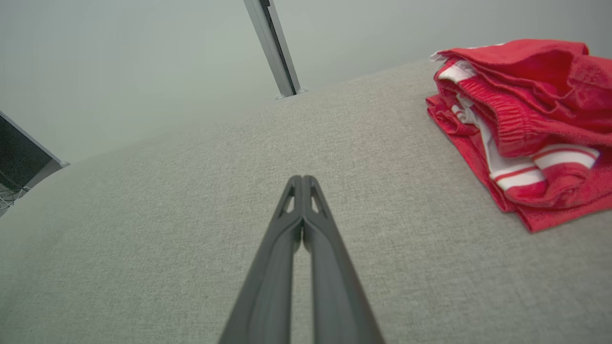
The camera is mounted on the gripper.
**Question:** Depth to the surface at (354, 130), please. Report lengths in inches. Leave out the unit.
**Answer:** 10.9

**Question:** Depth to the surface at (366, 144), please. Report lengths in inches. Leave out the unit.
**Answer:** 9.9

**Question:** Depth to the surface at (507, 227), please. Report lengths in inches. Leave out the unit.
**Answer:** 6.2

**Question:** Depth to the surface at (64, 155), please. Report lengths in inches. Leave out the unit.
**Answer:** 36.9

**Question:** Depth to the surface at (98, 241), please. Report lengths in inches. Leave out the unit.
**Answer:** 10.5

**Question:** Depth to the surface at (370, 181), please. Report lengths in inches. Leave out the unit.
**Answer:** 8.5

